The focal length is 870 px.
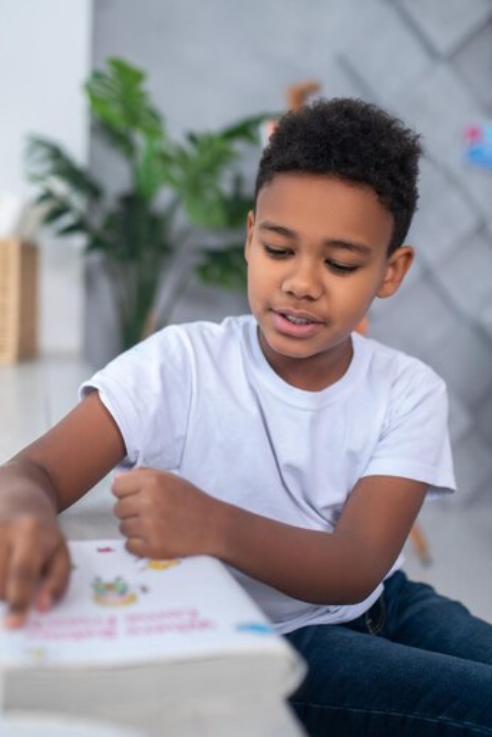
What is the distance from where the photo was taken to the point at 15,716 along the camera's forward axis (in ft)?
1.21

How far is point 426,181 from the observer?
2976 mm

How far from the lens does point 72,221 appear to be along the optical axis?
255 cm

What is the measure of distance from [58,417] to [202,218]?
117 cm

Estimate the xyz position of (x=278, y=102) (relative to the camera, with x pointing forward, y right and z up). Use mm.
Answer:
(2806, 106, 852)

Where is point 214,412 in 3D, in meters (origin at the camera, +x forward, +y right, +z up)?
(0.89, -0.03, -0.05)

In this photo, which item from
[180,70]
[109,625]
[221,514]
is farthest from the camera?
[180,70]

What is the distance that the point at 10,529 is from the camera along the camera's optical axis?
50 centimetres

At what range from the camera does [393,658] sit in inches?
29.8

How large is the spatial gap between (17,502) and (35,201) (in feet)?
6.34

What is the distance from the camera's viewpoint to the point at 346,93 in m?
2.89

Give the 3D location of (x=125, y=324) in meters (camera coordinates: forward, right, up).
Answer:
(2.59, -0.36, 0.13)

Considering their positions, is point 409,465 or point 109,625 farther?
point 409,465

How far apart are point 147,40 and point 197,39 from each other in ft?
0.51

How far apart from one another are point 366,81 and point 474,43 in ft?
1.38

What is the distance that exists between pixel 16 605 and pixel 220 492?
0.43m

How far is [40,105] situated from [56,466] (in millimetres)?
1955

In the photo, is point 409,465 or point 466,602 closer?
point 409,465

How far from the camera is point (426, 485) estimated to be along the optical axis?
2.79 ft

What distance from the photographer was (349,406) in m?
0.91

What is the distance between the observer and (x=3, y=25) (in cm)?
242

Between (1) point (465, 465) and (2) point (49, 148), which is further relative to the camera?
(1) point (465, 465)

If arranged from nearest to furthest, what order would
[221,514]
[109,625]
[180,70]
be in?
[109,625]
[221,514]
[180,70]
